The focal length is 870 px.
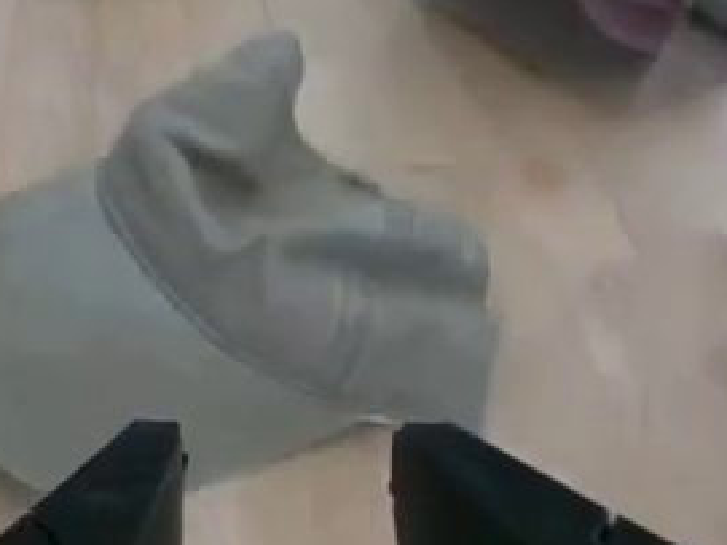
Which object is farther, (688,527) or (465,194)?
(465,194)

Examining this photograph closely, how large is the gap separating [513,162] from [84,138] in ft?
0.650

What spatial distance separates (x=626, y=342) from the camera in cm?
35.2

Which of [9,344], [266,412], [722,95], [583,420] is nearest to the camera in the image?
[9,344]

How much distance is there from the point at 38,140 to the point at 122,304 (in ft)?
0.420

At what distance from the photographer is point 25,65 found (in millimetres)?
406

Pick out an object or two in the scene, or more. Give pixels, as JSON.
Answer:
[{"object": "hat", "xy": [213, 307]}]

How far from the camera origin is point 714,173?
1.489ft

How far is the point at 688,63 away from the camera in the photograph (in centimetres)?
50.1

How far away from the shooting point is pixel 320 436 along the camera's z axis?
0.938 feet

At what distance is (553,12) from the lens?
50.7 centimetres

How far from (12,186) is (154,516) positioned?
11.78 inches

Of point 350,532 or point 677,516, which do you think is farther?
point 677,516

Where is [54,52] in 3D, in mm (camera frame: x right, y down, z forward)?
(-154, -111, 421)

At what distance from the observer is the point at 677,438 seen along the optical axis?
0.322 metres

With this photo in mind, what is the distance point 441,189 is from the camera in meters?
0.401

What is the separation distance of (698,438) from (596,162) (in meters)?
0.159

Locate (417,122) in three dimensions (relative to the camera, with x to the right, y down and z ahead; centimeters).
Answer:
(2.4, -7.2, 43.6)
